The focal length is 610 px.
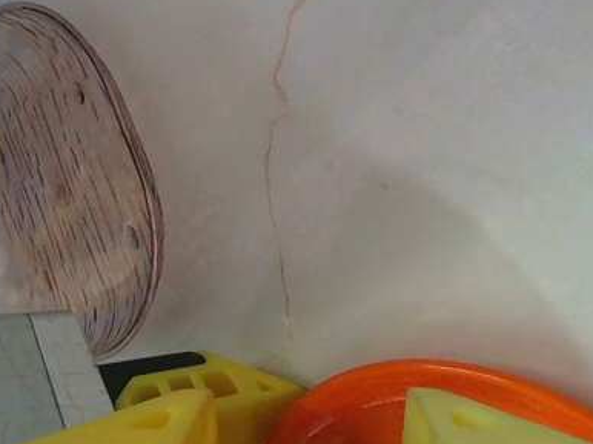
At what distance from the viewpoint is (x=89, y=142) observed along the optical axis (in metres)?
0.246

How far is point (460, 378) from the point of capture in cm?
15.9

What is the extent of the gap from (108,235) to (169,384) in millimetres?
87

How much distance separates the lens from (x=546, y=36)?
0.483ft

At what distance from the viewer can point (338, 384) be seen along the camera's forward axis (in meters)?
0.183

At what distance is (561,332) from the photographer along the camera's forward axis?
159mm

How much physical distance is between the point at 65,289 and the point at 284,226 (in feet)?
0.417

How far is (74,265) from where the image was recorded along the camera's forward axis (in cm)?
26.7

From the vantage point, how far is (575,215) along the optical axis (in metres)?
0.152

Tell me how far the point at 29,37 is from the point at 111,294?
0.114 meters

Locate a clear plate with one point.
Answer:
(45,172)

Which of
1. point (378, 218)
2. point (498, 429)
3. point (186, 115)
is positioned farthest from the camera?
point (186, 115)

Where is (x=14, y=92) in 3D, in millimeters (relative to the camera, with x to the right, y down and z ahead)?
(-126, -58, 268)

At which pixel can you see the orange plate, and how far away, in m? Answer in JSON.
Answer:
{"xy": [512, 390], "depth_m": 0.151}

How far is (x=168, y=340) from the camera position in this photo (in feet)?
0.797

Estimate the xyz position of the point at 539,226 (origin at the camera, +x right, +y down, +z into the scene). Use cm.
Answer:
(6.4, 0.1, 15.7)

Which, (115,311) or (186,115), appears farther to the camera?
(115,311)

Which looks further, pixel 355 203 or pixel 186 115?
pixel 186 115

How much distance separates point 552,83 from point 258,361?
0.135 metres
